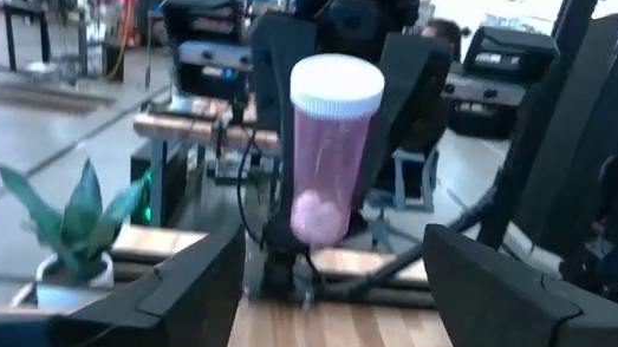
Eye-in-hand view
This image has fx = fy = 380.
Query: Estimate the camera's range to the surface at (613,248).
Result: Looks like 83 inches.
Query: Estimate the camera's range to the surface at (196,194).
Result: Looks like 107 inches.
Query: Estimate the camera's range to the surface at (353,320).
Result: Looks like 27 inches.
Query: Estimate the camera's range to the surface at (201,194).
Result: Looks like 108 inches.
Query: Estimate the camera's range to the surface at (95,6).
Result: Looks like 199 inches.
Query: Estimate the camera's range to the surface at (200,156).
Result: Looks like 109 inches.
